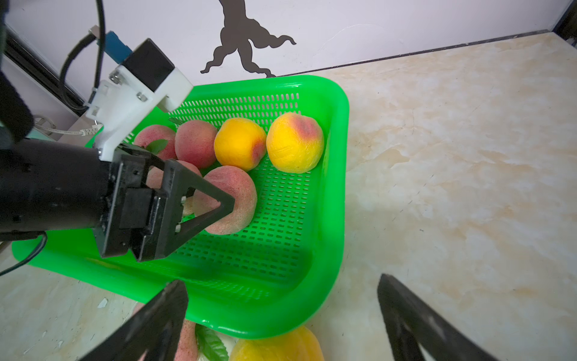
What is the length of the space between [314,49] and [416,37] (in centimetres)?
20.7

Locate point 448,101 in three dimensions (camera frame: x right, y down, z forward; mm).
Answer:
(264, -107, 319)

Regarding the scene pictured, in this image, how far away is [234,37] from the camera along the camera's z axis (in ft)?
1.524

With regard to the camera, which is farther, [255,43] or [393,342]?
[255,43]

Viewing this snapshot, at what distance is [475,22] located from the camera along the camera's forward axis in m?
0.383

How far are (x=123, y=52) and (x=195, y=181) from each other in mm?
106

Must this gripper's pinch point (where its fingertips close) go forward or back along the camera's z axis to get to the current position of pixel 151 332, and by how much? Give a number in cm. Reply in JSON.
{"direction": "back", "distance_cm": 2.4}

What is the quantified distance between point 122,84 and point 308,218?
0.224 metres

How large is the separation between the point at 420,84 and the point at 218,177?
37.0 cm

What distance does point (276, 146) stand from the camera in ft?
0.862

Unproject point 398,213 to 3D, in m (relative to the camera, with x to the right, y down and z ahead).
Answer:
(0.140, 0.044, 0.241)

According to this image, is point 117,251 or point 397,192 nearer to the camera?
point 117,251

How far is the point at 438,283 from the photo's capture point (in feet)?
0.644

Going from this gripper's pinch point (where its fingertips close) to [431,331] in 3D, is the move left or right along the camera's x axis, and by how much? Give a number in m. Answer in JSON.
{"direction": "right", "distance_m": 0.047}

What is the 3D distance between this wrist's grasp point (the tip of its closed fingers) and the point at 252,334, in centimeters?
6.5

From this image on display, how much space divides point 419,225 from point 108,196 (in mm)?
297

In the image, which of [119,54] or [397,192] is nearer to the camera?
[119,54]

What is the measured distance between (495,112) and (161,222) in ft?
1.423

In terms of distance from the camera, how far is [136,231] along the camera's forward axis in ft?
0.488

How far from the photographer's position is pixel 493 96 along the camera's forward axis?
0.305 metres

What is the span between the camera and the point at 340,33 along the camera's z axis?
429 millimetres

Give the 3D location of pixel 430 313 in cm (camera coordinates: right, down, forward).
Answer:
(5.1, 4.4, 6.9)

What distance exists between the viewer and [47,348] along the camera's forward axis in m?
0.249

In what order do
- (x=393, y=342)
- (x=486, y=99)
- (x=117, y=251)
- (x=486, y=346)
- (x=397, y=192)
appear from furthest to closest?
(x=486, y=99), (x=397, y=192), (x=486, y=346), (x=117, y=251), (x=393, y=342)

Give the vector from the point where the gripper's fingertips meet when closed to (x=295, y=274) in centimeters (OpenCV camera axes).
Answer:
(1.5, 5.5, 13.4)

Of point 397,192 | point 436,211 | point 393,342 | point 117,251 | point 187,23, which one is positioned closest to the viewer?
point 393,342

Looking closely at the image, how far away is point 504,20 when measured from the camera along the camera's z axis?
0.375 m
